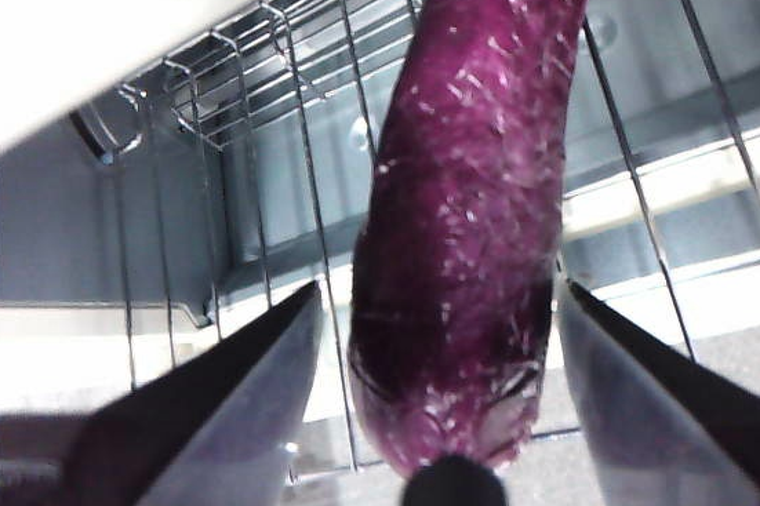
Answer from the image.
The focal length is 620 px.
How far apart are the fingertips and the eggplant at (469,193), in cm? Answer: 3.7 centimeters
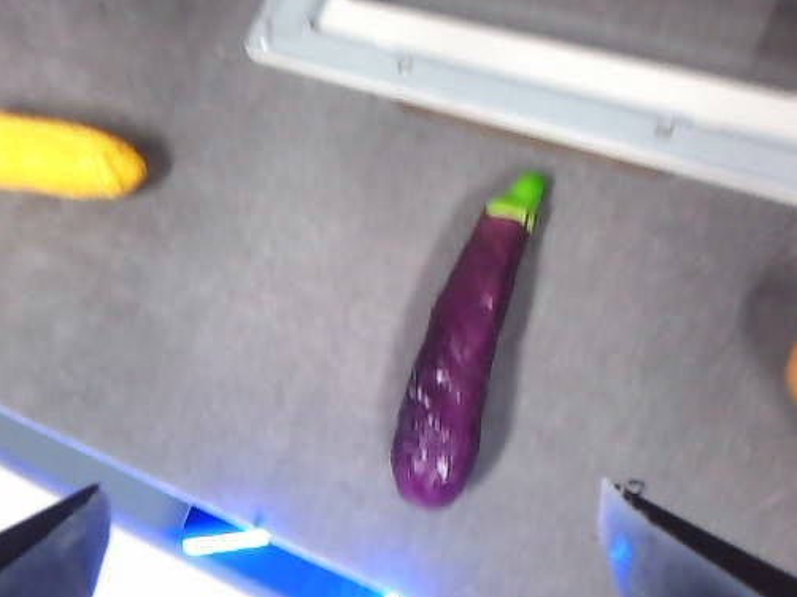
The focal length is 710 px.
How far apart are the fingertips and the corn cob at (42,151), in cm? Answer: 34.8 centimeters
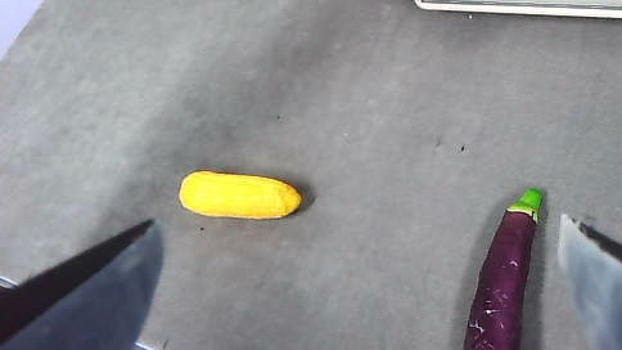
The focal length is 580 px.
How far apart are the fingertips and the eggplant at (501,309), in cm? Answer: 31.4 centimeters
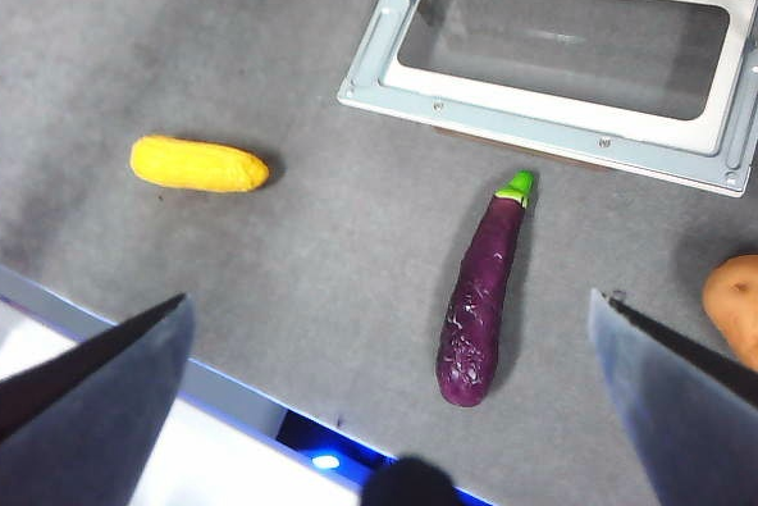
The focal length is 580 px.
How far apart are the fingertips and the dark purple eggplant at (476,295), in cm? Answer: 26.2 centimeters
